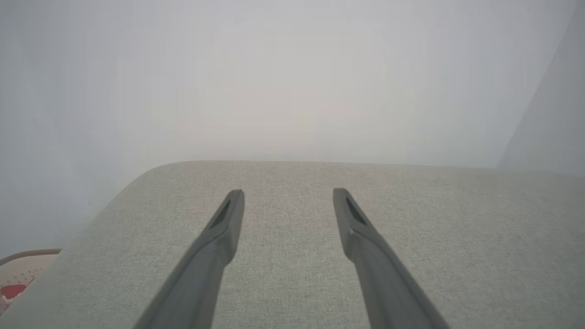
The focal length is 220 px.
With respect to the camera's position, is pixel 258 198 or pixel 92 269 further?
pixel 258 198

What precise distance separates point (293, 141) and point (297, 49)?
244 millimetres

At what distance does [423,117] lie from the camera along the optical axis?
0.64 m

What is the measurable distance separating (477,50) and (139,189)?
32.60 inches

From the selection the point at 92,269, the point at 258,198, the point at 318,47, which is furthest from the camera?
the point at 318,47

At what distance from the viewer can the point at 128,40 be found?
0.51m

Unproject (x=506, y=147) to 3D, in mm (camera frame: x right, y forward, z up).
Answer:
(708, 709, 32)

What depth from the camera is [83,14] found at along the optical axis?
47.3 cm

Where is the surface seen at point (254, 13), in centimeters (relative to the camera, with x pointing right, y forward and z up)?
(-8.2, 49.2, 32.2)

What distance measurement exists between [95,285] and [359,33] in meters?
0.64

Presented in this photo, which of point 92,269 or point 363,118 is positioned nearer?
point 92,269

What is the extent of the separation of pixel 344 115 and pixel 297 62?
189mm

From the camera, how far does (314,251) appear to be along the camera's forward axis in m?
0.25

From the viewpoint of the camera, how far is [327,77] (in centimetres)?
57.4

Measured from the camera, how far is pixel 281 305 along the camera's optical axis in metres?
0.20

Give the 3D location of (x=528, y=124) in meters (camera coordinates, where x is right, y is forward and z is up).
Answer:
(0.751, 0.674, 0.104)

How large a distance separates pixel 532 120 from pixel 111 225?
1.09m

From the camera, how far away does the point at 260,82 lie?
1.889ft

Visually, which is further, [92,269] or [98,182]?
[98,182]

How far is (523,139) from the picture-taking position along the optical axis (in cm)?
69.9

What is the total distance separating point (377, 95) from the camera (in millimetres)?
602

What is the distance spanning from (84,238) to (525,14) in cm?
99.5

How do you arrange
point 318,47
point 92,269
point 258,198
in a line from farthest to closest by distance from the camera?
point 318,47, point 258,198, point 92,269
